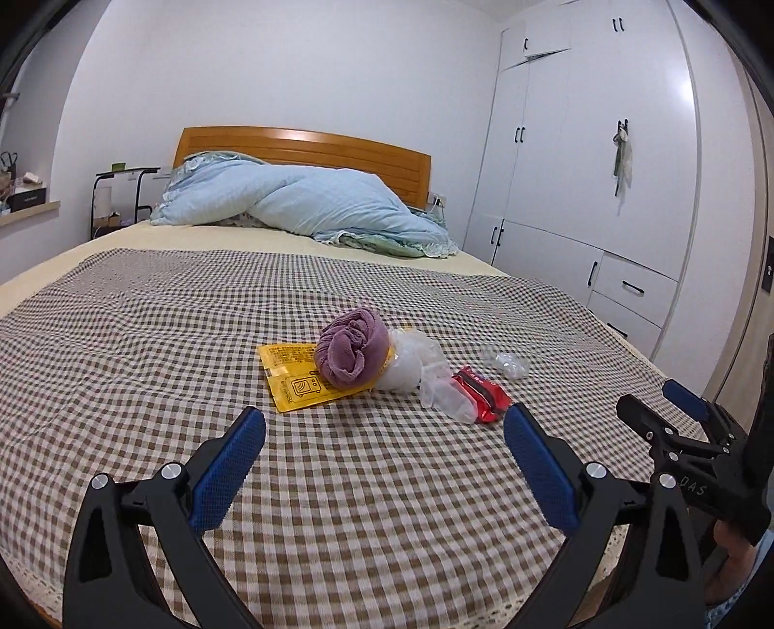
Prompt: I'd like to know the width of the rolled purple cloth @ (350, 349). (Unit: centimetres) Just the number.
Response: 7.6

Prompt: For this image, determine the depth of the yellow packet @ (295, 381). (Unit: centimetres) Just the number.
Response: 27.3

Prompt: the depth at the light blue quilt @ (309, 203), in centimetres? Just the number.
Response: 109.5

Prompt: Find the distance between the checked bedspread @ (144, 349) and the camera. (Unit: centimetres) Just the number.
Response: 26.6

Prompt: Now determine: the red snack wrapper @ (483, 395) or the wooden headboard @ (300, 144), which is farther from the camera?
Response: wooden headboard

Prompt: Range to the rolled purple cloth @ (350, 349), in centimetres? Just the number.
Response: 25.7

